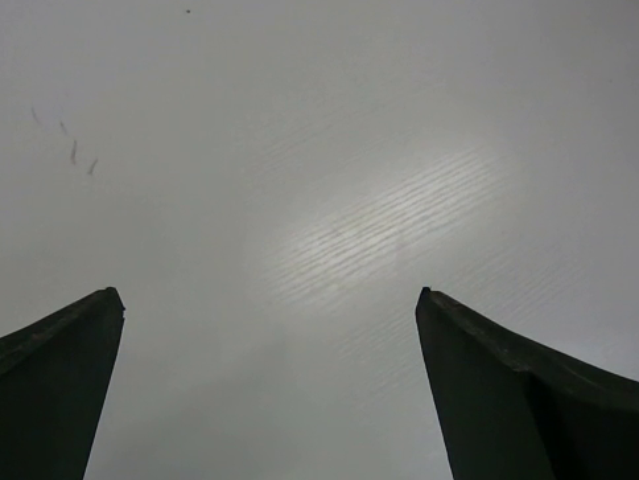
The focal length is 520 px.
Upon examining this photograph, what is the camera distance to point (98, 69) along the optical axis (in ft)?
1.22

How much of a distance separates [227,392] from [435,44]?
1.014 feet

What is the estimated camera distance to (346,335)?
37.2 centimetres

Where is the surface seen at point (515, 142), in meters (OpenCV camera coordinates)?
(0.153, -0.077, 0.413)

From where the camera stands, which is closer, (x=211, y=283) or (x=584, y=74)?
(x=211, y=283)

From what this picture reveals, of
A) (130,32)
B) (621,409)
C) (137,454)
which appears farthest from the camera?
(130,32)

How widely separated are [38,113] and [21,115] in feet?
0.04

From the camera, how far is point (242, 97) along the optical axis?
38.6 cm

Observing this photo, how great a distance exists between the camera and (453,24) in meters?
0.42

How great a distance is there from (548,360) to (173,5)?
1.272 feet

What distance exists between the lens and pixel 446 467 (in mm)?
369

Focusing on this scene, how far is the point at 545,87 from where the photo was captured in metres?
0.42

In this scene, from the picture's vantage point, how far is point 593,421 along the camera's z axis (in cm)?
6.6

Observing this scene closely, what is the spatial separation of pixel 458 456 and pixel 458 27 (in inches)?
15.07

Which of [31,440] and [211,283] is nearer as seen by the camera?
[31,440]

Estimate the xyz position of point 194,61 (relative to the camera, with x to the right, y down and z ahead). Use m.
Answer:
(-0.094, -0.135, 0.384)

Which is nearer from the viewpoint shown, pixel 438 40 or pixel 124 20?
pixel 124 20

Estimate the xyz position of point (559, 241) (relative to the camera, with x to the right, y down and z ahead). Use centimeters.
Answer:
(18.3, 0.1, 40.6)

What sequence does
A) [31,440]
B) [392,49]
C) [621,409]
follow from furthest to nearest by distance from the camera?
[392,49], [31,440], [621,409]

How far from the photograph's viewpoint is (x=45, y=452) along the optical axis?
101 mm

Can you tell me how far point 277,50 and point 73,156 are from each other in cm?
17.2

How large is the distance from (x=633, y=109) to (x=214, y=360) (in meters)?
0.39

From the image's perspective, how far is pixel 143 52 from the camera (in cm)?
38.0
